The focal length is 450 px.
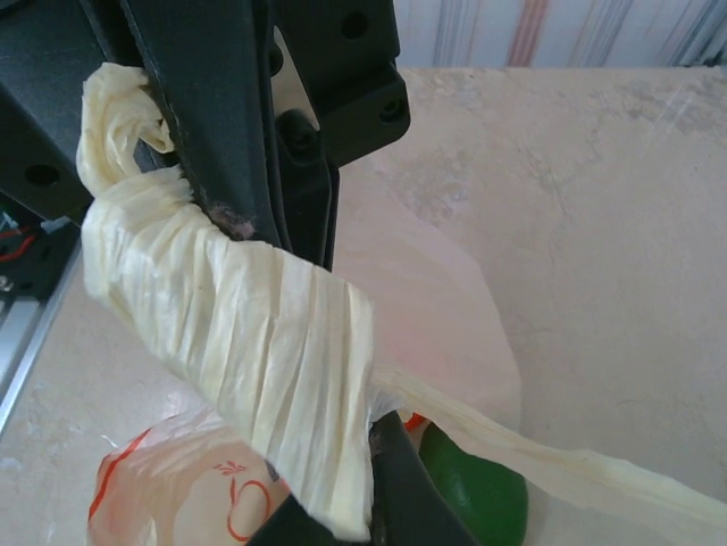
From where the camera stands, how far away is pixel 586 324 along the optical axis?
365mm

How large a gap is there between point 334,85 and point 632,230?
403 mm

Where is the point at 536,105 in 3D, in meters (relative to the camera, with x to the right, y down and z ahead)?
(0.206, -0.193, 0.521)

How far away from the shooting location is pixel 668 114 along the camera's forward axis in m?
0.511

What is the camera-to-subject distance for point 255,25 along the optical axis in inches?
2.67

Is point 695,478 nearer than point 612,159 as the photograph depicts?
Yes

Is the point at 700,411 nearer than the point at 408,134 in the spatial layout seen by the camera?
Yes

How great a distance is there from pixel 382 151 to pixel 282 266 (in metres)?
0.433

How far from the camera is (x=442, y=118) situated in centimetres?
50.8

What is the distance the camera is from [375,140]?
127 mm

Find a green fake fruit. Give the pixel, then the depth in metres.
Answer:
[473,495], 0.248 metres

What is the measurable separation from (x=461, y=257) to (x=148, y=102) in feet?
1.173

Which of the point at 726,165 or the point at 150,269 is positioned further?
the point at 726,165

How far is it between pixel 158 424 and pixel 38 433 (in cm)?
8.8

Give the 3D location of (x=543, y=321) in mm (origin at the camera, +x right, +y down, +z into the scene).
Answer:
(151, 42, 368)

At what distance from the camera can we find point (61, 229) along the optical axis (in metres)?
0.416

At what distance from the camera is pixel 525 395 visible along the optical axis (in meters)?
0.334

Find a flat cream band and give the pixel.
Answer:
(262,353)

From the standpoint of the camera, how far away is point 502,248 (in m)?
0.409
